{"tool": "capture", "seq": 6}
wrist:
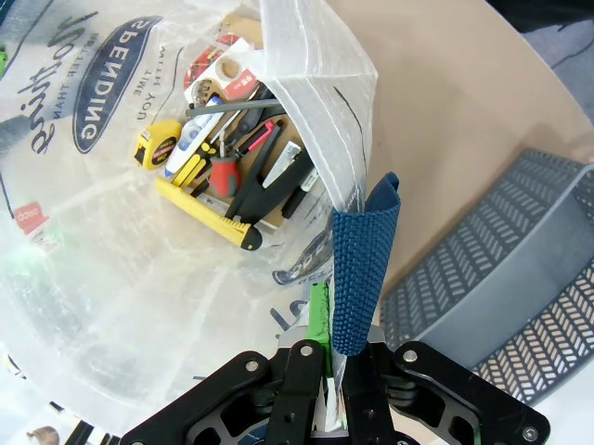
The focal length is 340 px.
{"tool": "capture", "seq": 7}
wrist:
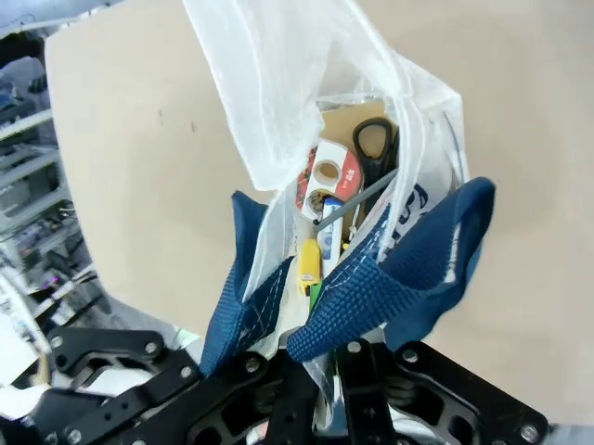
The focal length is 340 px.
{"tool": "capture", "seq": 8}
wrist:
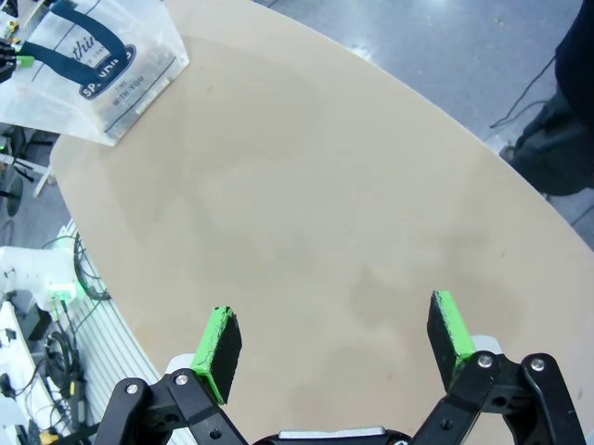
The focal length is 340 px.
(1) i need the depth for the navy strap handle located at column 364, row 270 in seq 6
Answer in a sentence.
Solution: From where the picture was taken, the navy strap handle located at column 364, row 270 in seq 6 is about 86 millimeters away.
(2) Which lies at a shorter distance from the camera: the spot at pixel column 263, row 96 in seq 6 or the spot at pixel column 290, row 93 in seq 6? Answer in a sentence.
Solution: Measured from the camera, the closer of the spot at pixel column 263, row 96 in seq 6 and the spot at pixel column 290, row 93 in seq 6 is the spot at pixel column 290, row 93 in seq 6.
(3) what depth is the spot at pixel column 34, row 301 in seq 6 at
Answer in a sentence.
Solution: The spot at pixel column 34, row 301 in seq 6 sits 167 millimeters from the camera.
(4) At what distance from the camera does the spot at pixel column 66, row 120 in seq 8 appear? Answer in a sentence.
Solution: The spot at pixel column 66, row 120 in seq 8 sits 480 millimeters from the camera.
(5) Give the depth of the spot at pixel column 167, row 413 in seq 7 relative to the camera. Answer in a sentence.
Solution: From where the picture was taken, the spot at pixel column 167, row 413 in seq 7 is about 76 millimeters away.
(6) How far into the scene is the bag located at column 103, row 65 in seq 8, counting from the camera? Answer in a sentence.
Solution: The camera's distance to the bag located at column 103, row 65 in seq 8 comes out to 454 millimeters.
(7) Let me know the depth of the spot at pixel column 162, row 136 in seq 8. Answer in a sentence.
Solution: The picture puts the spot at pixel column 162, row 136 in seq 8 at a depth of 566 millimeters.
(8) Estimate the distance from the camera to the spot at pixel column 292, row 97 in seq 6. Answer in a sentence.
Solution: The spot at pixel column 292, row 97 in seq 6 has a depth from the camera of 80 millimeters.
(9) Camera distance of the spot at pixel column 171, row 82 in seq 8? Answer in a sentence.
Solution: Along the camera's viewing axis, the spot at pixel column 171, row 82 in seq 8 is 585 millimeters out.
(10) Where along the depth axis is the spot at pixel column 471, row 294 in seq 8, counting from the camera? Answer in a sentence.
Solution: The spot at pixel column 471, row 294 in seq 8 has a depth from the camera of 376 millimeters.
